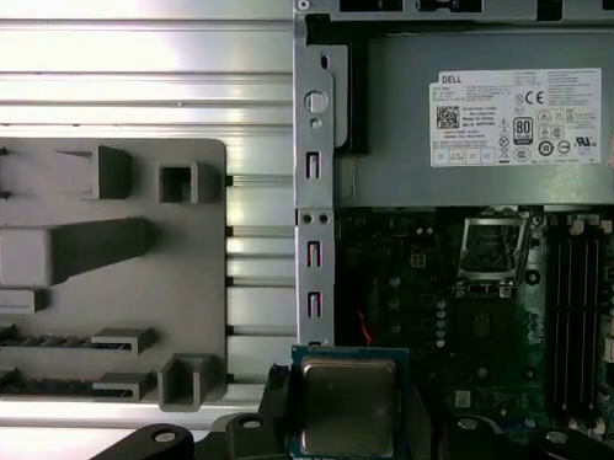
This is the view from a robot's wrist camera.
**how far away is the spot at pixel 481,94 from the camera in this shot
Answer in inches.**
8.5 inches

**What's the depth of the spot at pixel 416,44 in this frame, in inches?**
8.5 inches

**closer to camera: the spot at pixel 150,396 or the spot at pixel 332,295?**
The spot at pixel 332,295

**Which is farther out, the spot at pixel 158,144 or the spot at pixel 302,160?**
The spot at pixel 158,144

